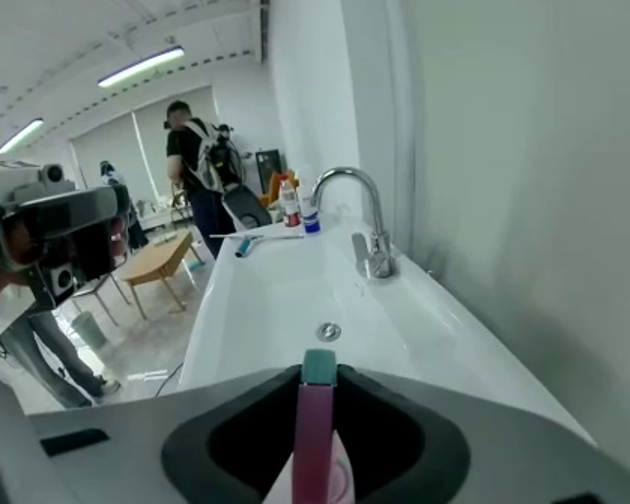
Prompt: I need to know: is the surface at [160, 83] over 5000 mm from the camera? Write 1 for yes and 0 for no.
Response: 0

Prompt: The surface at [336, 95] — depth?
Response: 706 mm

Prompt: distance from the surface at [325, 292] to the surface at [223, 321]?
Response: 291 mm

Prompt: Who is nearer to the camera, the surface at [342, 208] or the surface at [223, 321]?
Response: the surface at [223, 321]

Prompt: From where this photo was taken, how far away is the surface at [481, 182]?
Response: 436 mm

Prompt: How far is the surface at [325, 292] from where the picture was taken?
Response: 649 mm

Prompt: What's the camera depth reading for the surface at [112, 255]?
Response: 185 mm

